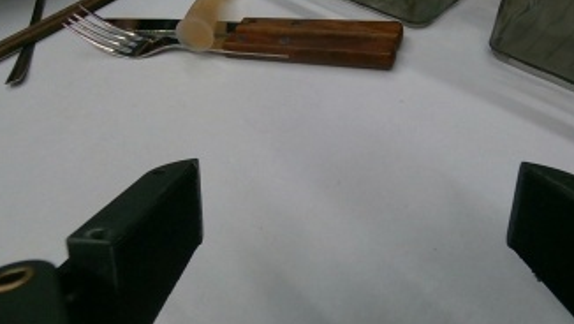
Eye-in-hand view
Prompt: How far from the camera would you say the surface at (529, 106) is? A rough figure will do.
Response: 168 mm

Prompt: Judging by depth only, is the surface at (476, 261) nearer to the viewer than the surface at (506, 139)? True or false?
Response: true

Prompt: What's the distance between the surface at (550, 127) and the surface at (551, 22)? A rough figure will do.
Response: 48 mm

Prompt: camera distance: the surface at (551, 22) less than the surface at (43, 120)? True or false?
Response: true

